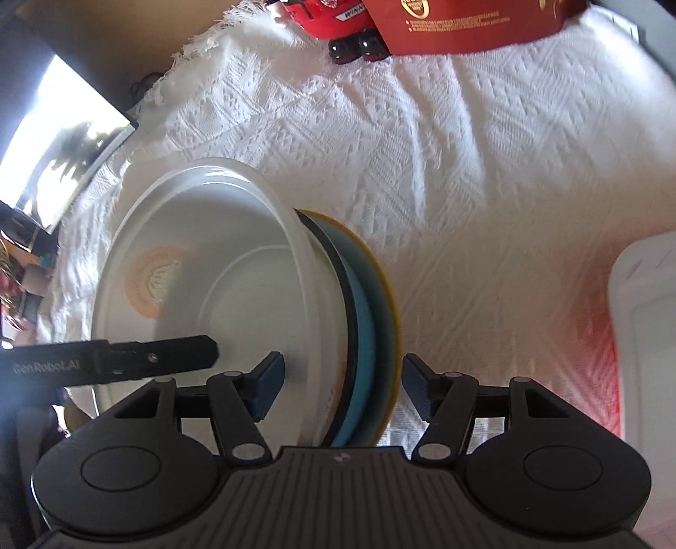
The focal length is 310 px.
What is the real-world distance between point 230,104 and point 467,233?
1.142ft

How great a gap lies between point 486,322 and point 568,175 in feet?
0.368

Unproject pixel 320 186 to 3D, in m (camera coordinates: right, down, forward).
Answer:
(-0.018, -0.081, 0.249)

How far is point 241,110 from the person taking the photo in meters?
0.335

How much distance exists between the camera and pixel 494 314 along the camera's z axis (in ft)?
0.529

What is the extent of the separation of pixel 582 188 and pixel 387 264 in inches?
5.55

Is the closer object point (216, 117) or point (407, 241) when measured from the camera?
point (407, 241)

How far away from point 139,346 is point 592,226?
10.00 inches

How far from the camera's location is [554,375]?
13.5 cm

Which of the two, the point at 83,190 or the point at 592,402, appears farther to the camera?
the point at 83,190

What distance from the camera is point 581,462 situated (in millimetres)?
43

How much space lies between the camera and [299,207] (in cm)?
25.3

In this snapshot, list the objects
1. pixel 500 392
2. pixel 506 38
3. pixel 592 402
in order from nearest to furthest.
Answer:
pixel 500 392 < pixel 592 402 < pixel 506 38

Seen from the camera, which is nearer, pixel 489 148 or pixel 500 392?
pixel 500 392

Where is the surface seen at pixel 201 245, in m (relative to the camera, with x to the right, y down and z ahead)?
(-0.062, -0.018, 0.129)

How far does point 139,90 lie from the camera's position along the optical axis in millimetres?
422

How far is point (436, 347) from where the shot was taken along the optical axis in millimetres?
172

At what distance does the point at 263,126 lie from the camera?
1.047 ft

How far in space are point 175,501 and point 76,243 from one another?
736 millimetres

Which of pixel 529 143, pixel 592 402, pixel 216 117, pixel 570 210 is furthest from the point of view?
pixel 216 117

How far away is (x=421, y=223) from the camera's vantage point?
0.198 metres

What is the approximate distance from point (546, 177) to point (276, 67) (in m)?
0.327

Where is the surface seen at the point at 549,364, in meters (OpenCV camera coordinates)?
(0.110, 0.042, 0.139)
